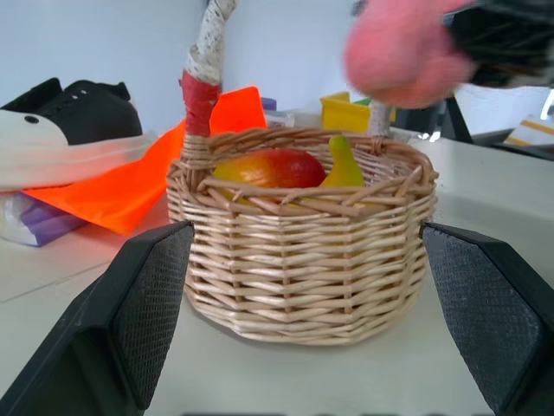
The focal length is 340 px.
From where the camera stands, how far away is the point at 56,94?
0.41m

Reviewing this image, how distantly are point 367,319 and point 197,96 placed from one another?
0.17 m

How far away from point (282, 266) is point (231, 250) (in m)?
0.03

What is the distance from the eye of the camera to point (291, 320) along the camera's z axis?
197 mm

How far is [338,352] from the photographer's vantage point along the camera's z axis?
22.0 centimetres

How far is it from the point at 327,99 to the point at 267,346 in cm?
59.1

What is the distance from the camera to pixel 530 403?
62 mm

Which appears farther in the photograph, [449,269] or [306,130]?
[306,130]

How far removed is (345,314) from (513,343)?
0.15 meters

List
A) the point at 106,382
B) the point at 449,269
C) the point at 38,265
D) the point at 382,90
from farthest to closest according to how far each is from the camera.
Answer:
the point at 38,265, the point at 382,90, the point at 449,269, the point at 106,382

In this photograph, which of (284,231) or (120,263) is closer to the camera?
(120,263)

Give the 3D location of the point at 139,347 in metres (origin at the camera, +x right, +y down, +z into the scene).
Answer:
(-0.027, 0.027, 0.067)

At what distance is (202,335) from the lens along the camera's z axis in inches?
8.96

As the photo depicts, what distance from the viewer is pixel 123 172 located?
0.40 m

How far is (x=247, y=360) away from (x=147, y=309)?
0.16 meters

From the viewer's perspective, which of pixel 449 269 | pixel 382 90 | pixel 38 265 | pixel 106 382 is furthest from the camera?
pixel 38 265

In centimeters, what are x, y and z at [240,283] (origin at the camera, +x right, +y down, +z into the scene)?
(-2.2, 4.4, 20.1)

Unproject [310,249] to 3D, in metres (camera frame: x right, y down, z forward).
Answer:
(0.018, 0.022, 0.185)

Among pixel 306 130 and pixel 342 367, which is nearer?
pixel 342 367

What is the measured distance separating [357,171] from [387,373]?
0.422 feet

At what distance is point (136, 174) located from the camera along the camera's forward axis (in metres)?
0.39

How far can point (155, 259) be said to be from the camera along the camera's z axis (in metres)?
0.07

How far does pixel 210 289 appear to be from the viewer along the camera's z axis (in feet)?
0.69
